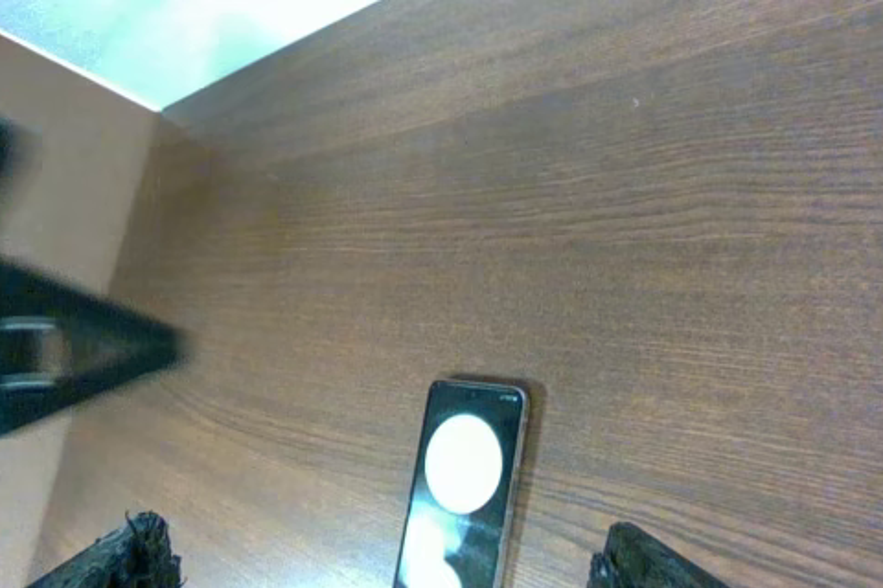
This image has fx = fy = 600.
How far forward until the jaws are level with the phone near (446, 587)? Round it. 17cm
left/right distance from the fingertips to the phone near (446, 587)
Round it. right: 3cm
